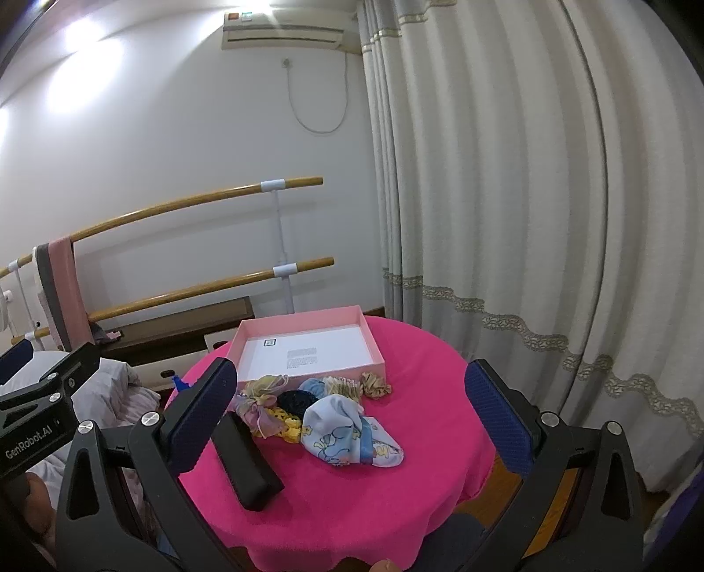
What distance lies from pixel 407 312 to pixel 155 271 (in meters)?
1.729

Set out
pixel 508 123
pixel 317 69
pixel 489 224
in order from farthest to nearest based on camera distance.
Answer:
pixel 317 69 → pixel 489 224 → pixel 508 123

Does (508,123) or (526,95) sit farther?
(508,123)

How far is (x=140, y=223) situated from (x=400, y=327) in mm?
1696

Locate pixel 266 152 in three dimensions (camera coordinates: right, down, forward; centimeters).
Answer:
(-54.2, -87.0, 159.4)

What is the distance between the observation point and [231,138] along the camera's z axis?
4.813 feet

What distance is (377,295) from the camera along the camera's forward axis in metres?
2.256

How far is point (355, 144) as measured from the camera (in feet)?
5.999

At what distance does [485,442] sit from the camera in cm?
30.3

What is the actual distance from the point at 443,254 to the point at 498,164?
2.094ft

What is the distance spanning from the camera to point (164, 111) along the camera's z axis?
120.2cm

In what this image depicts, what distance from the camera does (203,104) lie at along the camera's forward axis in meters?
1.311

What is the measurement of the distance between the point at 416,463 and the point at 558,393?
38.85 inches

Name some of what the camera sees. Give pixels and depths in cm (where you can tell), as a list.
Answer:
- light blue printed sock [347,431]: 31.6 cm
- black oblong case [247,461]
- beige scrunchie [374,384]: 41.7 cm
- open pink box [374,347]: 47.7 cm
- pink cloth [422,352]: 52.6 cm

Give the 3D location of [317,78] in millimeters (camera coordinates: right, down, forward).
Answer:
(-223, -1510, 1567)

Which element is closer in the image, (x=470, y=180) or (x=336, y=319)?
(x=336, y=319)

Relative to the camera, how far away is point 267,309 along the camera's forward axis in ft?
6.132

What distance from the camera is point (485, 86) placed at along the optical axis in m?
0.800
